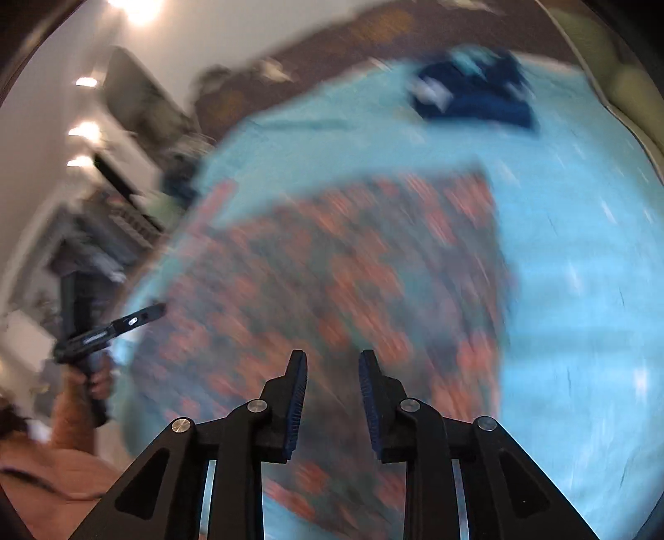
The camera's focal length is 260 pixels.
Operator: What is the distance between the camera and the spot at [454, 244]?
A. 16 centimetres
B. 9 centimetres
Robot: A.
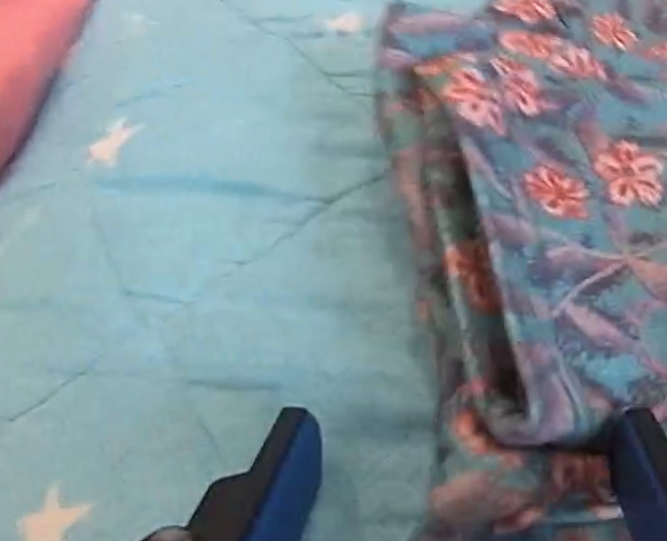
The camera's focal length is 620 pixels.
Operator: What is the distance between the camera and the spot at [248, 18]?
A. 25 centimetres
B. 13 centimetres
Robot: A.
